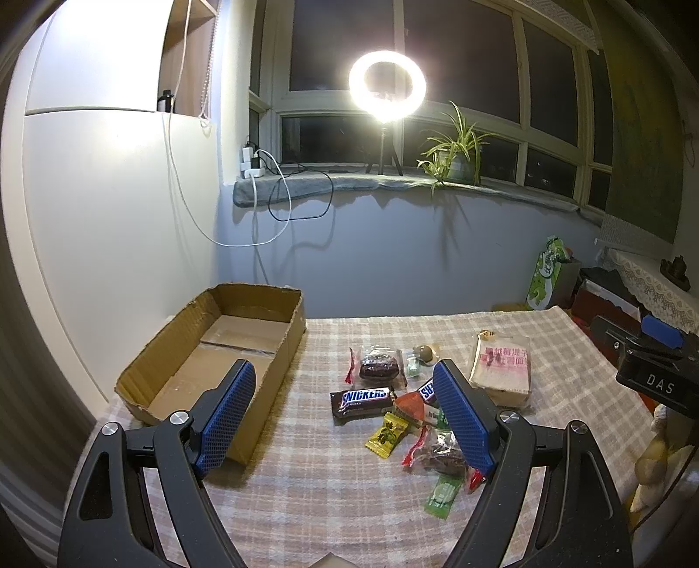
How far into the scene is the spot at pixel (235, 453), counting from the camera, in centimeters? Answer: Maybe 19.8 cm.
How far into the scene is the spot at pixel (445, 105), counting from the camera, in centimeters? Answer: Maybe 123.3 cm.
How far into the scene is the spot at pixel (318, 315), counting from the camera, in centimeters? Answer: Maybe 92.6 cm.
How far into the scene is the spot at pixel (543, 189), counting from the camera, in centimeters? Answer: Maybe 146.1 cm.
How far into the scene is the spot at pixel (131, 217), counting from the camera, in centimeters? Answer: Maybe 33.2 cm.
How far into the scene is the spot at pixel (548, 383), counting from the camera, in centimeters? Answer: Maybe 29.4 cm.
